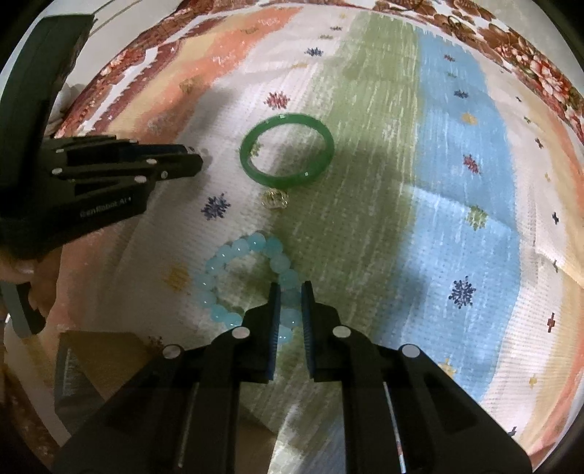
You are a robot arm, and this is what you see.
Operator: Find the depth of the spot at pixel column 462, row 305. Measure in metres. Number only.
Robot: 0.116
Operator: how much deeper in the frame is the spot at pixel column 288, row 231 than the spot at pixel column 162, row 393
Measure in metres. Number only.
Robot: 0.103
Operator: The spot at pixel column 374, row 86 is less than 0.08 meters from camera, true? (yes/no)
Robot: No
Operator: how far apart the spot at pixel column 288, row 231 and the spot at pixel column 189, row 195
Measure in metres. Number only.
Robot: 0.086
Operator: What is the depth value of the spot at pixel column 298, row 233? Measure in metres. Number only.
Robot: 0.146
